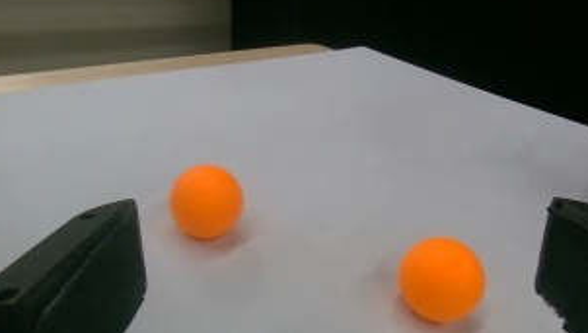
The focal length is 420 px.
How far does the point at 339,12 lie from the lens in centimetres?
116.8

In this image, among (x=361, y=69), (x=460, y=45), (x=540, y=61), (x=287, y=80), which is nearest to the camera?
(x=287, y=80)

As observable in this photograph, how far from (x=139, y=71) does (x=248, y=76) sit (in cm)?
13.5

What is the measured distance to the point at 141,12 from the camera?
5.045ft

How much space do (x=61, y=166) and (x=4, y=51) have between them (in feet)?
4.270

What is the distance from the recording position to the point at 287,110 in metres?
0.413

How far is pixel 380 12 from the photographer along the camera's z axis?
3.489ft

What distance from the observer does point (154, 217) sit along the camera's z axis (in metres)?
0.246

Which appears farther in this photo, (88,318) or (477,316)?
(477,316)

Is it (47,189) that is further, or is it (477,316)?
(47,189)

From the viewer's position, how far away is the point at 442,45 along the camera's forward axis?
0.948 m

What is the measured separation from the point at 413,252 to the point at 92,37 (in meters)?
1.537

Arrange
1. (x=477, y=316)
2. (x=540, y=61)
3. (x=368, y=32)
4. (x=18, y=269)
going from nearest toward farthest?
(x=18, y=269)
(x=477, y=316)
(x=540, y=61)
(x=368, y=32)

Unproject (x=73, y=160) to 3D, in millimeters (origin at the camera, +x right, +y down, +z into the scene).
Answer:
(-148, -4, 283)

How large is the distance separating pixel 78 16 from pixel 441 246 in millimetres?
1528

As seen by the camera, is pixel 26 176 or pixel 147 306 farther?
pixel 26 176

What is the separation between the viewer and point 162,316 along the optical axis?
0.185 meters

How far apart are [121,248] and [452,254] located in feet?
0.516

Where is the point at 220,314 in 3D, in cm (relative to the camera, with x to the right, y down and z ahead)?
(-3.4, 6.8, 19.1)

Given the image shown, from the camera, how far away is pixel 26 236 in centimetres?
21.7

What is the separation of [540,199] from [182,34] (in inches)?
62.57

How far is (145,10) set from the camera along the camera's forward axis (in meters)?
1.545

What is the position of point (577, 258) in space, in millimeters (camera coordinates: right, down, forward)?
(50, 16, 72)
